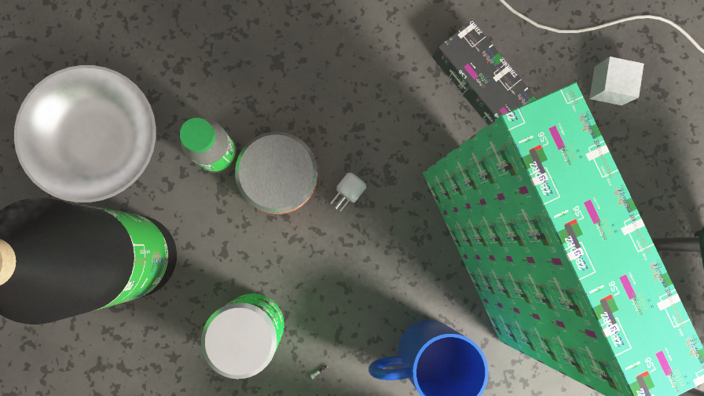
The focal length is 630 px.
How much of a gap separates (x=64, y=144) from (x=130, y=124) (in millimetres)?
72

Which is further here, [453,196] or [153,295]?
[153,295]

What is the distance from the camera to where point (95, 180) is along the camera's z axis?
2.173ft

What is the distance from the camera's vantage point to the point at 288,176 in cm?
64.7

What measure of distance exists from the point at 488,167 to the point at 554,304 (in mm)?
109

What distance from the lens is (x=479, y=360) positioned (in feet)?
1.912

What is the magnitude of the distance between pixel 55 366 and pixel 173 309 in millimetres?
133

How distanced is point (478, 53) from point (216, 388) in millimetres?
451

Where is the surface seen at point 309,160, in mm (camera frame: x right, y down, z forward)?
(-44, -39, 649)

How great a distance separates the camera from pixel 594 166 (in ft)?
1.288

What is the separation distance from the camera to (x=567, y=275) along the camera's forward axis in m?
0.400

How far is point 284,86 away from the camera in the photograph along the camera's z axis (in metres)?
0.690

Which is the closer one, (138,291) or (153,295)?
(138,291)

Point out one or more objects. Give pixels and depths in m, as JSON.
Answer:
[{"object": "mug", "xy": [437, 362], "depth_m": 0.670}, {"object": "box", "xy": [566, 251], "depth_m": 0.387}, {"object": "can", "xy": [243, 336], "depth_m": 0.546}, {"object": "bottle", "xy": [207, 144], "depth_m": 0.566}]

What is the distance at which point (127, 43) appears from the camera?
68.4 centimetres

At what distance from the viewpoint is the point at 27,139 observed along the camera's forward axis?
2.113 ft

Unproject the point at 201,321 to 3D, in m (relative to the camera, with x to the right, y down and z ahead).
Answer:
(-0.160, 0.131, 0.665)

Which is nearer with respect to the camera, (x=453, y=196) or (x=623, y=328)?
(x=623, y=328)
